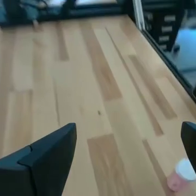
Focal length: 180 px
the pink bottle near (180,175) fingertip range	14.4 cm
